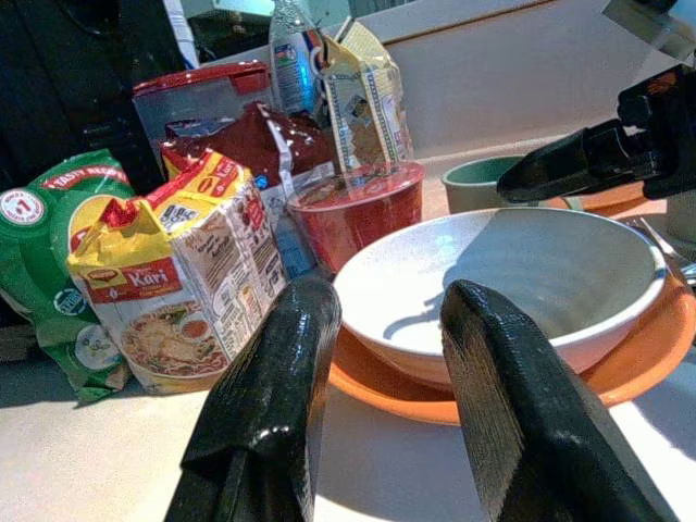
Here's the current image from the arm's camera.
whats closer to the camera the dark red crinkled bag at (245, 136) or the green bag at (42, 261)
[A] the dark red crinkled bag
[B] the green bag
[B] the green bag
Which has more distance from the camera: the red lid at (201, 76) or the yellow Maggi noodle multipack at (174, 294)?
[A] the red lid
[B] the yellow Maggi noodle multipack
[A] the red lid
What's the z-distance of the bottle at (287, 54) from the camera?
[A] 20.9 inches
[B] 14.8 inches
[A] 20.9 inches
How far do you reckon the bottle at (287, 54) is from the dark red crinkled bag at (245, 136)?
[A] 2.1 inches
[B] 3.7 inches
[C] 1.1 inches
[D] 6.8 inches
[D] 6.8 inches
